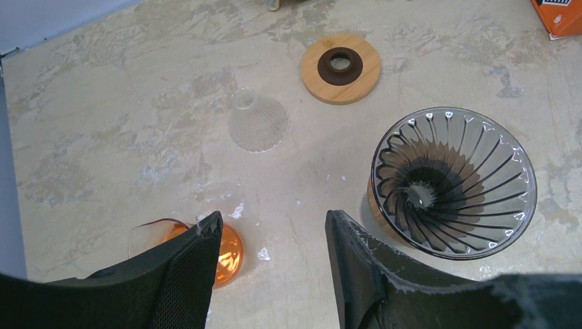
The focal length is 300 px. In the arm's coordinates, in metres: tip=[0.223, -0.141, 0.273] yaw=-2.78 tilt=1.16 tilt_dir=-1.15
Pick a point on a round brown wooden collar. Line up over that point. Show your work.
Round brown wooden collar: at (342, 86)
Where the gripper would land: (315, 247)
Gap right in the picture ≈ 0.047 m
Gap up in the picture ≈ 0.232 m
Picture right, in the arm's axes = (cos(yaw), sin(yaw)) = (cos(-2.78), sin(-2.78)) = (-0.935, -0.354)
Picture up, in the arm's axes = (-sin(yaw), cos(yaw)) = (0.354, -0.935)
Move = gap right × picture right + gap up × picture up = 0.047 × (-0.935, -0.354) + 0.232 × (0.354, -0.935) = (0.038, -0.234) m
Goal = tip + move = (0.223, -0.141) + (0.038, -0.234) = (0.261, -0.375) m
Distance to move = √(0.038² + (-0.234)²) = 0.237 m
Already lined up (within 0.02 m)? 0.237 ≥ 0.02, so no
